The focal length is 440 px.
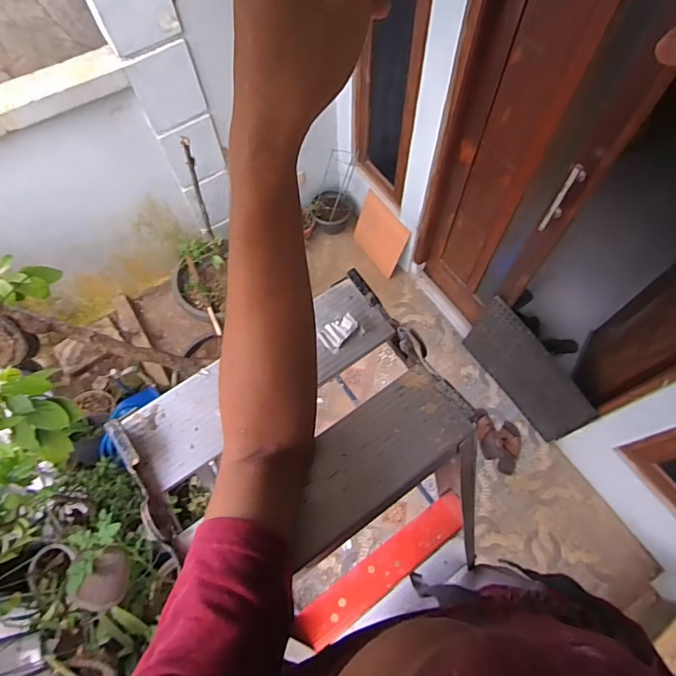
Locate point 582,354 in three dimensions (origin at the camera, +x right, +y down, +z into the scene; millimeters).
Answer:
(1433, 99, 2583)

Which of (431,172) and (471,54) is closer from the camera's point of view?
(471,54)

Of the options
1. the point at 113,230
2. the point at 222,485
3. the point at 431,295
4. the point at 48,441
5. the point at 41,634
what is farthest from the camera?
the point at 431,295

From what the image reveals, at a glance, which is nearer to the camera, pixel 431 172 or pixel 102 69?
pixel 102 69

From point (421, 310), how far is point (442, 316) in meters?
0.13

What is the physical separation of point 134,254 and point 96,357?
0.66 metres

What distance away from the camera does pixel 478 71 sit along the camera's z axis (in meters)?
1.57

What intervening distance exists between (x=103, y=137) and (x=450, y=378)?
2137 millimetres

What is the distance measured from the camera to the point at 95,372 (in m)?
2.61

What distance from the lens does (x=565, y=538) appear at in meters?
2.12

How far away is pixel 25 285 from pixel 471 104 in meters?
1.70

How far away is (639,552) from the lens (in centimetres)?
204.8

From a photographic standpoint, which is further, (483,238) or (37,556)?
(483,238)

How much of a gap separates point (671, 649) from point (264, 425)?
7.337ft

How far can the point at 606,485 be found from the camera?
210.9 centimetres

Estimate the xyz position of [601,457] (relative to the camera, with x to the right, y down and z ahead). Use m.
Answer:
(1.231, 0.559, 2.055)

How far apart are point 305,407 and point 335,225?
2.64 meters

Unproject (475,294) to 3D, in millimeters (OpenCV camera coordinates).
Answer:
(753, -240, 2413)

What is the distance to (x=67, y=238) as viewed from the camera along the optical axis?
221.4cm

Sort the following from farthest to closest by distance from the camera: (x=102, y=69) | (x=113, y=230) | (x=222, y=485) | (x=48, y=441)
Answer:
(x=113, y=230)
(x=102, y=69)
(x=48, y=441)
(x=222, y=485)

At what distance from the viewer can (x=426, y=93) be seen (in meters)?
1.77

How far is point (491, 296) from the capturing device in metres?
2.30

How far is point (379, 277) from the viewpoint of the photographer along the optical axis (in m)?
2.76
